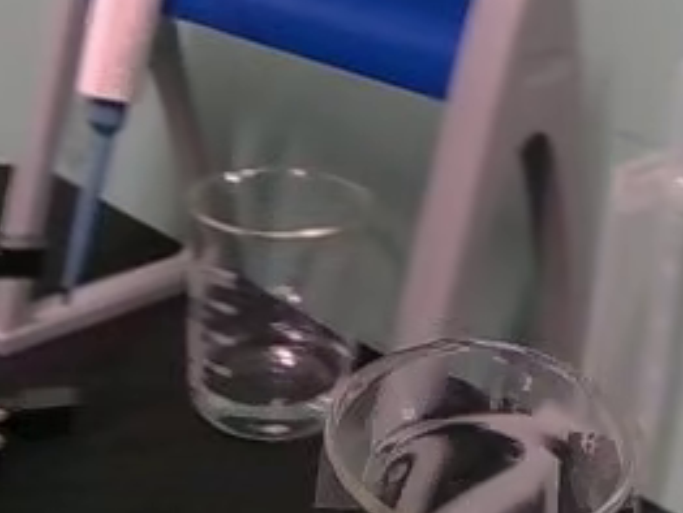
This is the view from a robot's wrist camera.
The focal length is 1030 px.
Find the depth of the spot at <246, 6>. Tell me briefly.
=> Around 46.5 cm.
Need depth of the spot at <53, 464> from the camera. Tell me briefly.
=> The depth is 50.8 cm.
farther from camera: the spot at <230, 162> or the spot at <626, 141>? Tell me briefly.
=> The spot at <230, 162> is further away.
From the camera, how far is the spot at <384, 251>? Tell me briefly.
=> Depth: 60.2 cm.
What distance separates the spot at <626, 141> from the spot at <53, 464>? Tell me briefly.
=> roughly 30.9 cm
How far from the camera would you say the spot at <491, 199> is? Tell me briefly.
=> I'd say 39.0 cm.
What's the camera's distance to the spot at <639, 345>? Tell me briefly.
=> That's 42.6 cm.
